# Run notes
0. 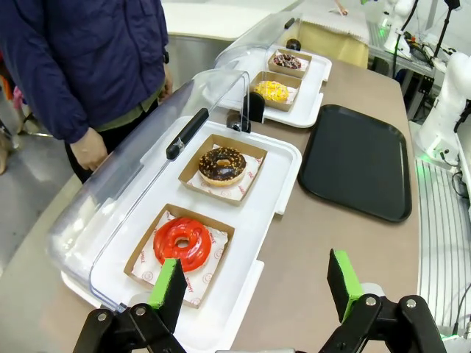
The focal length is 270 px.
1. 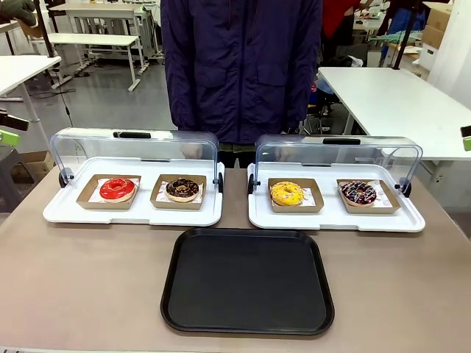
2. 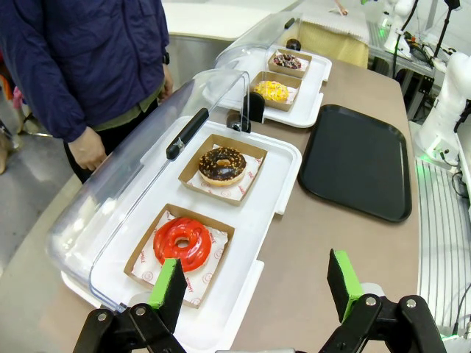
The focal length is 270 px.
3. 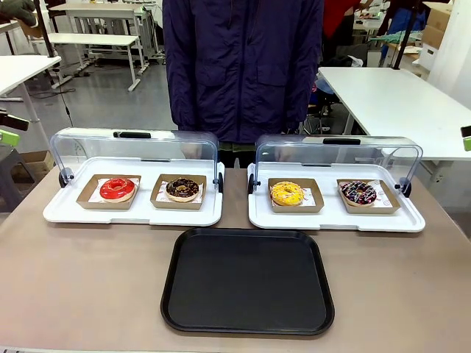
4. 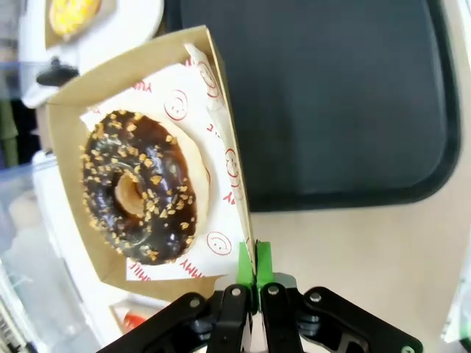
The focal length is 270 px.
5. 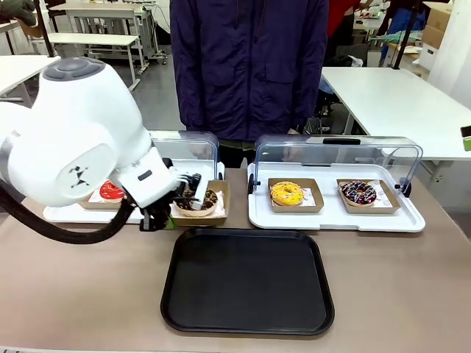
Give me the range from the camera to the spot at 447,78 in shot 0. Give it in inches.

25.3 in

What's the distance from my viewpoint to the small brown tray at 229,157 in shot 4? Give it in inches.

5.0 in

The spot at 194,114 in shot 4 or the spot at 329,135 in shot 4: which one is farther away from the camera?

the spot at 329,135 in shot 4

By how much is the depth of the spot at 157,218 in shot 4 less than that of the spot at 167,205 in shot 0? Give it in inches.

12.6 in

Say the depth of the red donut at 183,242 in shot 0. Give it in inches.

16.7 in

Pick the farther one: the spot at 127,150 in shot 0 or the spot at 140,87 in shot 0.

the spot at 140,87 in shot 0

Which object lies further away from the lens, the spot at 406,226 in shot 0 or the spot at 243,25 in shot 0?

the spot at 243,25 in shot 0

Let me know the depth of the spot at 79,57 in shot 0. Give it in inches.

19.2 in

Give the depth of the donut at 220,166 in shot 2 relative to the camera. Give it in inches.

20.2 in

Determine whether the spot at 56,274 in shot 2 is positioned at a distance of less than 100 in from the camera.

yes

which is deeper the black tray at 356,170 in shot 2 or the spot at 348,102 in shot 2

the spot at 348,102 in shot 2

